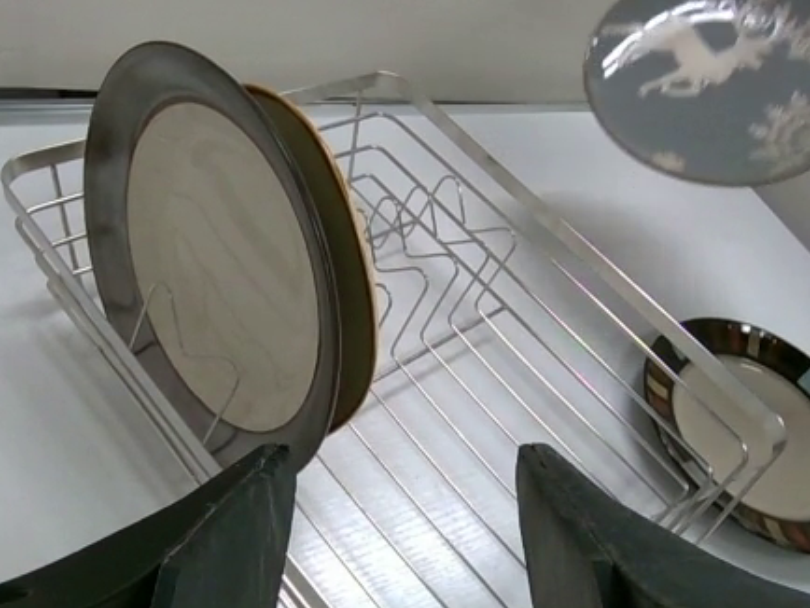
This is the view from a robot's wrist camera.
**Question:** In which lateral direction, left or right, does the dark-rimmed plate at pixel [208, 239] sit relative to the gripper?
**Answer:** Left

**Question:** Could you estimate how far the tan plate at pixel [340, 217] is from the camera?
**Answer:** Roughly 32.4 centimetres

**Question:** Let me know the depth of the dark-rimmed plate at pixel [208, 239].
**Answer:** Roughly 36.5 centimetres

